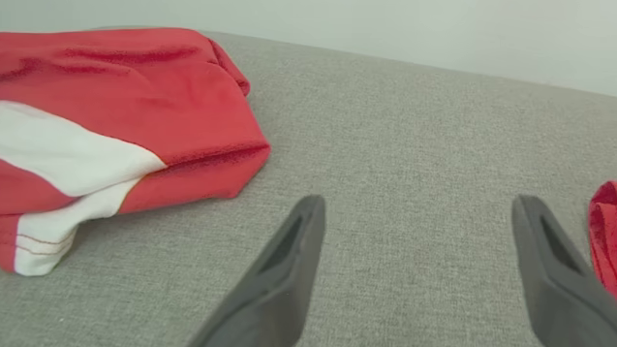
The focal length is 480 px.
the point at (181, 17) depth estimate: 0.631 metres
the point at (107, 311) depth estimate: 0.205 metres
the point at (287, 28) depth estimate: 0.610 metres
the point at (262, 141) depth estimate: 0.267 metres
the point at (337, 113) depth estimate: 0.321 metres
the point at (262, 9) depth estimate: 0.604 metres
